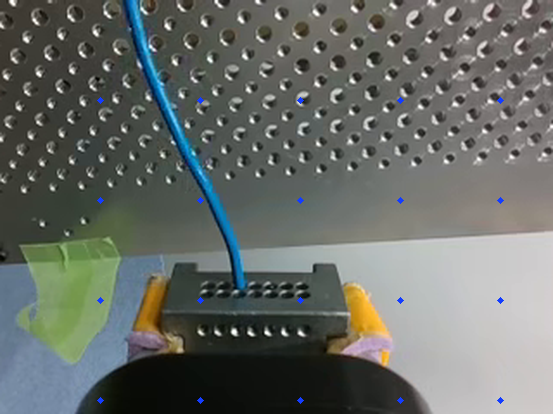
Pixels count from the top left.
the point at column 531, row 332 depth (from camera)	64.1 centimeters
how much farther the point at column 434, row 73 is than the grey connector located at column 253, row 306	19.0 centimeters
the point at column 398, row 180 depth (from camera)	34.7 centimeters
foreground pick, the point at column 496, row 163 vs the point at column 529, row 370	the point at column 496, row 163
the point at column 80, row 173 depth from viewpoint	34.0 centimeters
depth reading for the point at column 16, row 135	32.2 centimeters
